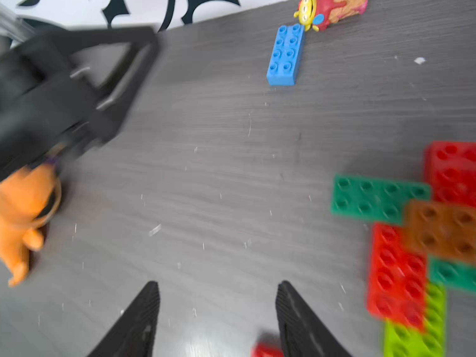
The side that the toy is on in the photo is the right.
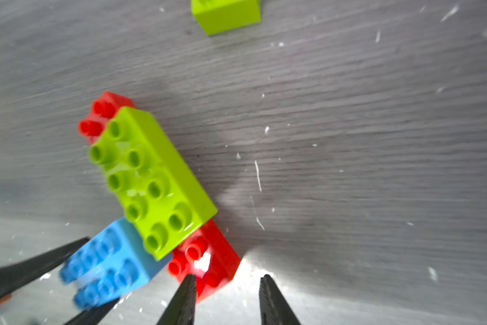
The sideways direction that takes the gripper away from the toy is right.
